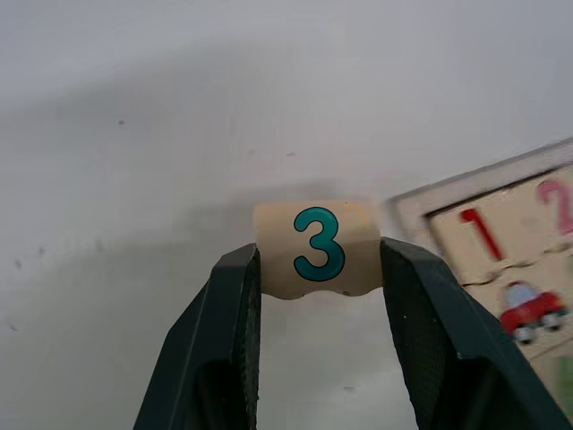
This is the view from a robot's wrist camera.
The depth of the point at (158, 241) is 12.0 cm.
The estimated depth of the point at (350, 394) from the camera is 9.2 cm.
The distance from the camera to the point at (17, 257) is 11.4 cm.
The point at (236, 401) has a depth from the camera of 6.2 cm.
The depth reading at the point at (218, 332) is 6.2 cm.
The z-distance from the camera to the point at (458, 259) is 12.7 cm.
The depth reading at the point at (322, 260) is 9.8 cm.
